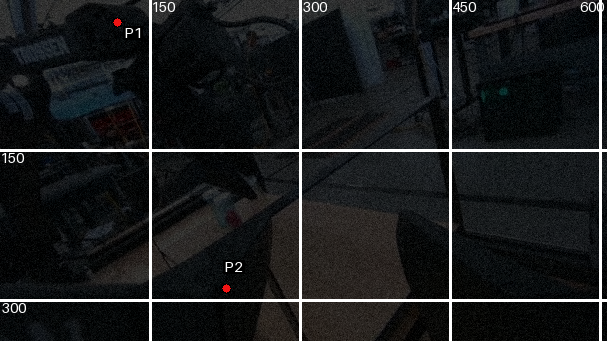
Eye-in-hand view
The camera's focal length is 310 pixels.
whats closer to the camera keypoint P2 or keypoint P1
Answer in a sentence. Keypoint P2 is the nearer one.
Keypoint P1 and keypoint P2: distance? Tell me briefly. approx 0.362 m
